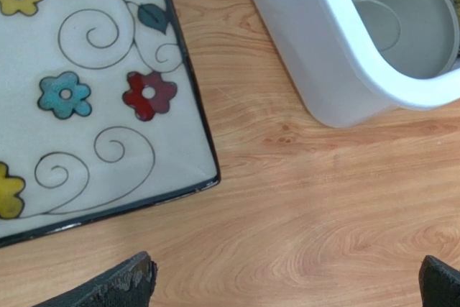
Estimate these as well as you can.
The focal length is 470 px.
The flowered square plate at (24, 113) sits 10.4 in from the gripper's fingertips.
